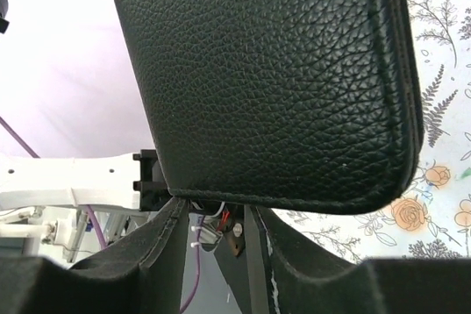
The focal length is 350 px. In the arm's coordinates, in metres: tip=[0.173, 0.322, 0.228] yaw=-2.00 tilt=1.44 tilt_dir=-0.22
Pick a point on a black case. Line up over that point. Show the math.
Black case: pixel (270, 48)
Going straight down, the gripper lands at: (468, 248)
Error right in the picture ~ 0.076 m (measured parallel to the ground, though from here the point appears left of the landing spot)
Error up in the picture ~ 0.009 m
Picture right, in the arm's axes = (cos(yaw), sin(yaw)) = (cos(-2.00), sin(-2.00)) = (-0.416, -0.909)
Picture up, in the arm's axes = (-sin(yaw), cos(yaw)) = (0.909, -0.416)
Move = error right * picture right + error up * picture up = 0.076 * (-0.416, -0.909) + 0.009 * (0.909, -0.416) = (-0.023, -0.073) m
New position = tip + move = (0.173, 0.322) + (-0.023, -0.073) = (0.150, 0.249) m
Length of the move = sqrt((-0.023)**2 + (-0.073)**2) = 0.077 m
Lined up already (within 0.02 m)? 0.077 >= 0.02, so no
